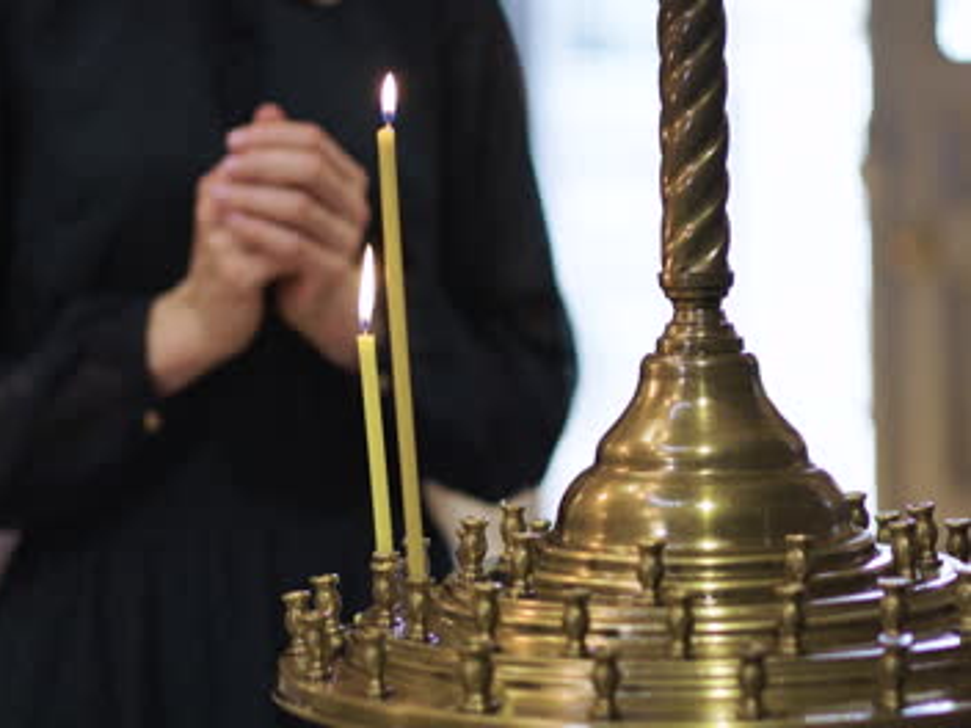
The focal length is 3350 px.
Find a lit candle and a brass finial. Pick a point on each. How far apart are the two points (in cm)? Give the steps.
Lit candle: at (401, 329), depth ~ 145.1 cm
Brass finial: at (296, 624), depth ~ 140.5 cm
Offset across the image ~ 13.2 cm
Depth offset = 145.1 - 140.5 = 4.6 cm
Straight-line distance = sqrt(offset across the image**2 + depth offset**2) = sqrt(13.2**2 + 4.6**2) = 14.0 cm
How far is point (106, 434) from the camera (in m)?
2.039
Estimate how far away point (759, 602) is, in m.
1.343
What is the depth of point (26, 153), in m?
2.095
